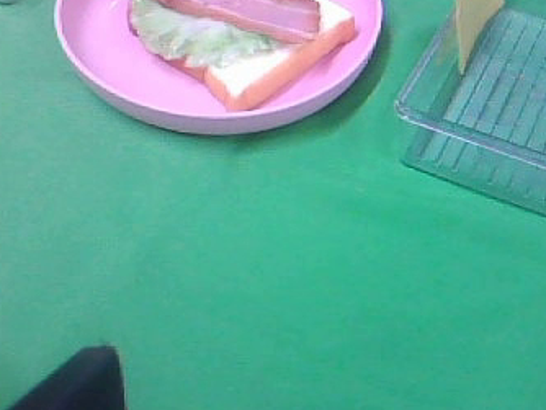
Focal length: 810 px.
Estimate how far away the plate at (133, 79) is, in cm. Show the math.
Actual size ≈ 20.0 cm
Edge pixels: (56, 23), (380, 23)
Size in the image = 380 − 56 = 324 px
Depth = focal length × actual size / size in the image = 810 × 20.0 / 324 = 50.0 cm
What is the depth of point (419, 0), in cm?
58.0
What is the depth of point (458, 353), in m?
0.397
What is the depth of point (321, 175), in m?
0.468
